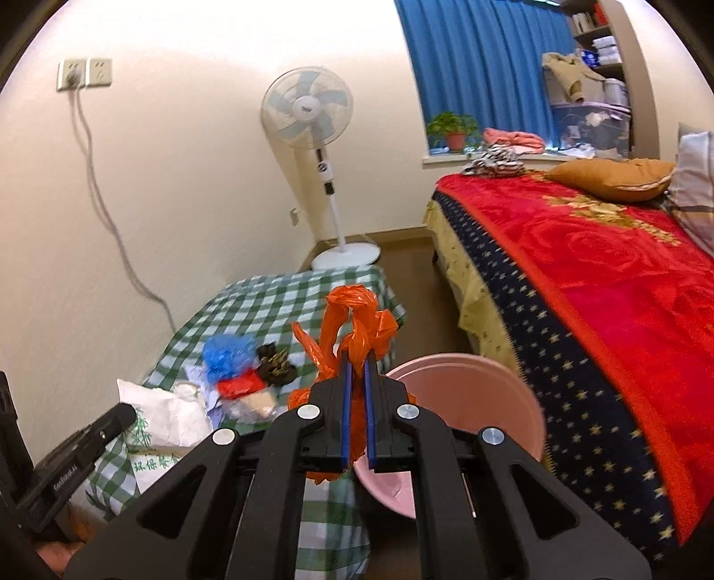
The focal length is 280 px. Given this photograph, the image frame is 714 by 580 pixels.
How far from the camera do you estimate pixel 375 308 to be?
120mm

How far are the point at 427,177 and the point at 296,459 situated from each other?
1.679 metres

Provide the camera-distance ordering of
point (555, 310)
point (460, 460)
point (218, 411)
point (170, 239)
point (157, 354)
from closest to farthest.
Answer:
point (460, 460), point (555, 310), point (218, 411), point (157, 354), point (170, 239)

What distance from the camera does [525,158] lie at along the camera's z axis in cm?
129.7

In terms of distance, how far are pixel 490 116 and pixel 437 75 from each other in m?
0.531

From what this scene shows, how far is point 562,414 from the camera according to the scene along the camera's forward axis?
21.2 centimetres

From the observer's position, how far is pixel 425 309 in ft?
3.632

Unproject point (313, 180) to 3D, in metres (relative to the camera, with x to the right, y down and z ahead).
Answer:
(-0.258, -0.684, 1.564)

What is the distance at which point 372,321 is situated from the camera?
0.388ft

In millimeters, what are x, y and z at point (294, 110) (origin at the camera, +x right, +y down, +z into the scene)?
(-282, -837, 1033)

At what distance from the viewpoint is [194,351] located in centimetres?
50.7

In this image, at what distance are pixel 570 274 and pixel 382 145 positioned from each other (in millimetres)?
1407

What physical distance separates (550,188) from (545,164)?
103.4 centimetres

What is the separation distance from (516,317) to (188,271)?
0.748 metres

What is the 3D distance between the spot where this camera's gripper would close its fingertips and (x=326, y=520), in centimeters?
21.1

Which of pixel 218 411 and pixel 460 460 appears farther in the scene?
pixel 218 411

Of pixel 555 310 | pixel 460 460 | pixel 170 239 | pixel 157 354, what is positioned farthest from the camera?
pixel 170 239

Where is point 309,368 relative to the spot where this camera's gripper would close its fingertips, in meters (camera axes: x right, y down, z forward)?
(-0.075, 0.083, 0.290)

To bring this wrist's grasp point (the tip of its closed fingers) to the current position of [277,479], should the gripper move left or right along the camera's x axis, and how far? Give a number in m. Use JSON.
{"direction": "left", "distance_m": 0.019}

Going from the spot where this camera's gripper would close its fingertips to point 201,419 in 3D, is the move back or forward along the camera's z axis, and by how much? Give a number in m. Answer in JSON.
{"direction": "forward", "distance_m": 0.066}

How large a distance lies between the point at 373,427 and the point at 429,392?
0.363m

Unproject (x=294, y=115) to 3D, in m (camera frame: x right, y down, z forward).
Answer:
(-0.284, -0.821, 1.053)

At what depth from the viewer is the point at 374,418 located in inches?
3.06

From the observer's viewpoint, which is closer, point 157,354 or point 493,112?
point 157,354

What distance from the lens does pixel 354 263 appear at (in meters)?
1.431

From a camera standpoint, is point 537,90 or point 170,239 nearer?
point 170,239

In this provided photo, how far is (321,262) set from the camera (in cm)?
151.4
